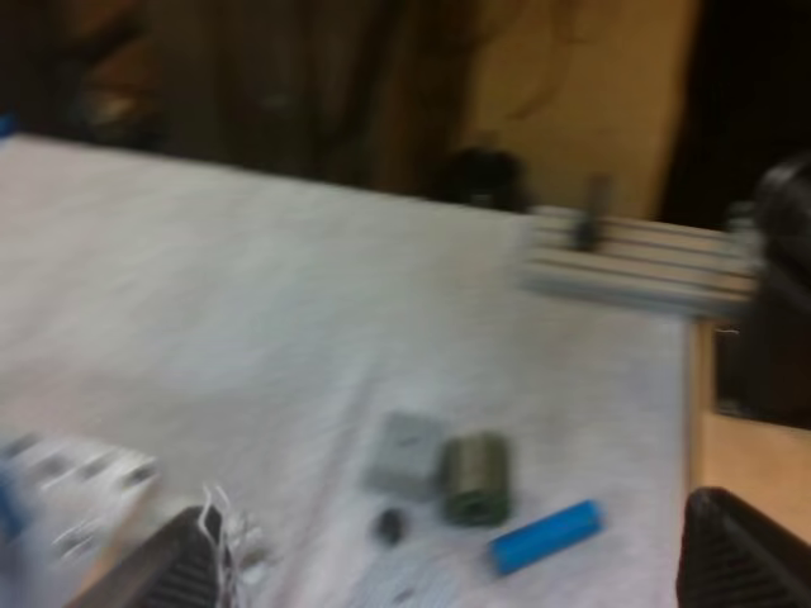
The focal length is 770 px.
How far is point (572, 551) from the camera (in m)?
0.41
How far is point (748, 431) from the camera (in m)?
0.47
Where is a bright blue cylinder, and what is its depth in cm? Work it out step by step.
Pixel: (516, 550)
Edges: (495, 560), (598, 512)
Size in the image = sqrt((598 - 495)^2 + (560 - 512)^2) = 114 px
Physical size: about 6.2 cm
Distance = focal length * physical size / size in the image = 770 * 6.2 / 114 = 41.9 cm
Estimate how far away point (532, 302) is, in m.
0.55
